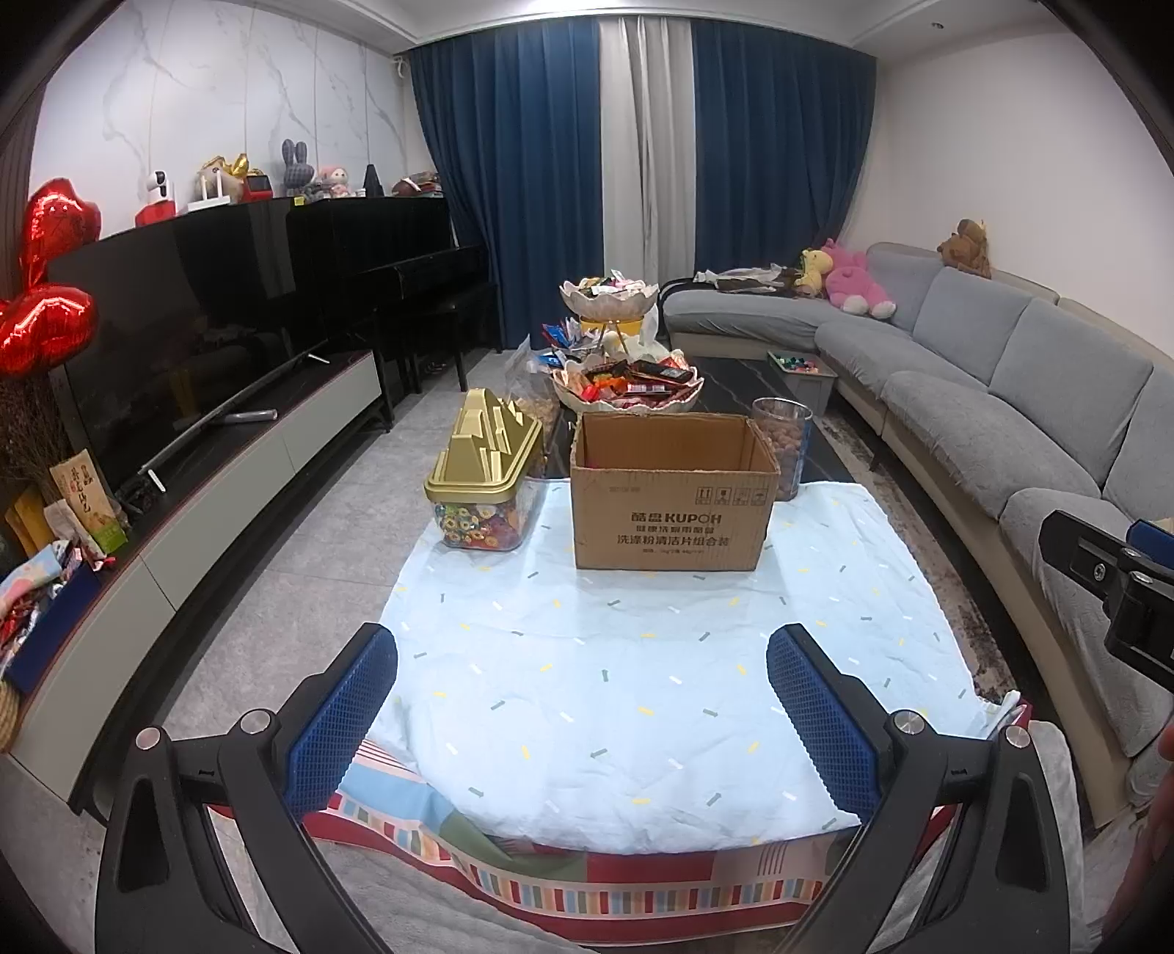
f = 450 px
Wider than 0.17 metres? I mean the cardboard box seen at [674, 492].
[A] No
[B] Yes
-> B
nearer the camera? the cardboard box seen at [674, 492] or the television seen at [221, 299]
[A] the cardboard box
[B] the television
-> A
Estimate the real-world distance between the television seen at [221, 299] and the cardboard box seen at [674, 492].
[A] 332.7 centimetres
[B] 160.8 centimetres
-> B
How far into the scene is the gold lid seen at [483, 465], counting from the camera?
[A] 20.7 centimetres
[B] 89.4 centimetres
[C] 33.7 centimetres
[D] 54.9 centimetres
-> D
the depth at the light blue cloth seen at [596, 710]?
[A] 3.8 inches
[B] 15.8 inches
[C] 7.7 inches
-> B
